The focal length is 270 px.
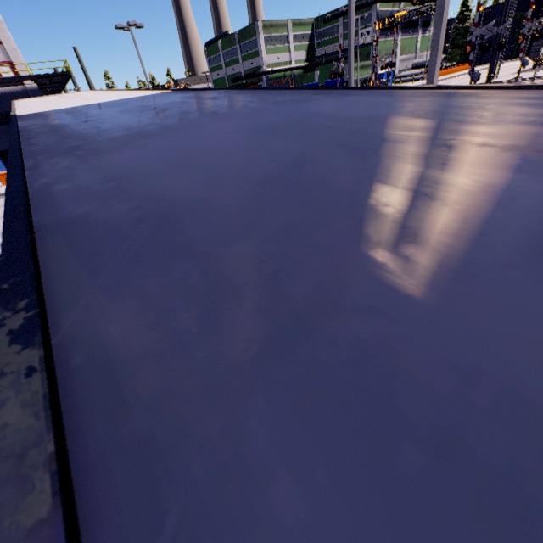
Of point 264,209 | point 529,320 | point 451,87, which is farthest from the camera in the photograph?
point 451,87

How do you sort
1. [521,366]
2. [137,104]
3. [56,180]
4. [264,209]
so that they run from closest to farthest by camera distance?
[521,366]
[264,209]
[56,180]
[137,104]

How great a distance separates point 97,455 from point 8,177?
1.36 m

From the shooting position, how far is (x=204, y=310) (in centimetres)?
43

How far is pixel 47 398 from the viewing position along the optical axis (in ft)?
1.02

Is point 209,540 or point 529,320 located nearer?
point 209,540

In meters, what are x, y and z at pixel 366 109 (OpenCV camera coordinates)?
(0.59, -1.01, 1.69)

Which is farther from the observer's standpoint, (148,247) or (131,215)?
(131,215)

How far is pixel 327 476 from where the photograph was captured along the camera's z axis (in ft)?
0.81

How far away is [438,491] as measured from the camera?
0.23m

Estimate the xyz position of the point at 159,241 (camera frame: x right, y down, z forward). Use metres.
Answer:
(-0.26, -0.07, 0.62)

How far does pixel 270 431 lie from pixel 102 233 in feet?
2.09

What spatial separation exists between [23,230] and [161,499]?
76 centimetres

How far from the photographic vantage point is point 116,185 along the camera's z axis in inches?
38.5

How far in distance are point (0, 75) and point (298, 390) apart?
41347mm

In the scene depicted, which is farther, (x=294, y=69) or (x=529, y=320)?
(x=294, y=69)

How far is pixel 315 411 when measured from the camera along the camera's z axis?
0.96 ft

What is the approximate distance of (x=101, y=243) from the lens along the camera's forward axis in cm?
64

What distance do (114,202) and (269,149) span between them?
2.13 feet

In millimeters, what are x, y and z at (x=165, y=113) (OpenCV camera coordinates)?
(-997, -1481, 2541)

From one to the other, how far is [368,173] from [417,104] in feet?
4.02

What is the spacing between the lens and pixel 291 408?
0.30m

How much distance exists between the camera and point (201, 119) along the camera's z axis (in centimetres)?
203
